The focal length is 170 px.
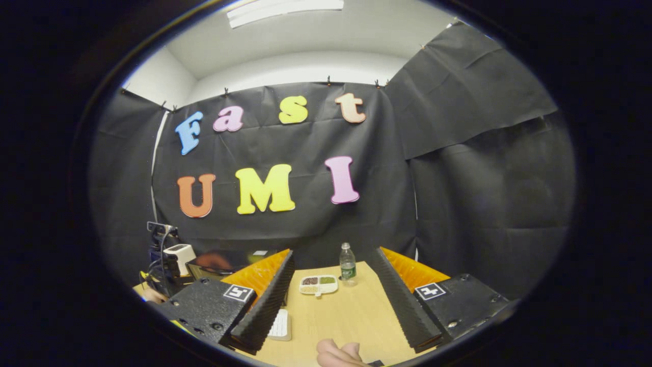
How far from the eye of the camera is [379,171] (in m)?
1.00

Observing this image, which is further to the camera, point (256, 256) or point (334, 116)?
point (334, 116)

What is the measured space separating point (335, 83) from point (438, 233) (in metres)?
1.39

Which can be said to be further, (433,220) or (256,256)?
(433,220)

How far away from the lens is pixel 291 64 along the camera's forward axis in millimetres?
1113

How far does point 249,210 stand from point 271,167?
1.051 ft

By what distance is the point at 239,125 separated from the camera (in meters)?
0.93

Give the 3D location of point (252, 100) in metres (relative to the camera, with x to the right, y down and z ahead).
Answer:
(-0.549, -0.715, 0.955)

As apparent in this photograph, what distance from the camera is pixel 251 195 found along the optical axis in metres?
0.90

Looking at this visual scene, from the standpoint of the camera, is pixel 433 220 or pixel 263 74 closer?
pixel 433 220

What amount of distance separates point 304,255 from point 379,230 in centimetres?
48.8

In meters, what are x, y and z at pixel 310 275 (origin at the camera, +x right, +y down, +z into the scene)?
(-0.086, 0.505, 0.716)

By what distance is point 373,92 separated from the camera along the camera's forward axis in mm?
1067

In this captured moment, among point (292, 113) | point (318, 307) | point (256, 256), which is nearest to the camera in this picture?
point (318, 307)

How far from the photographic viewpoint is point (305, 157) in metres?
0.98

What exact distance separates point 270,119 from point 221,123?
14.61 inches

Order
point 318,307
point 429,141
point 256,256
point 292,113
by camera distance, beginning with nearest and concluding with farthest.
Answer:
point 318,307, point 256,256, point 429,141, point 292,113

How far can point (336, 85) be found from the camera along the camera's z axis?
1.06 metres

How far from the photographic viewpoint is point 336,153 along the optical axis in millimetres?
996

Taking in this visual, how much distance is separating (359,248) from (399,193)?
0.47 metres

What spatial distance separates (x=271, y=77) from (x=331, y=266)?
1.69 metres

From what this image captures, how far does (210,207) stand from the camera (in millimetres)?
830

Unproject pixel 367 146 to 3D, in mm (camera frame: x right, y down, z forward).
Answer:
(249, -293, 988)
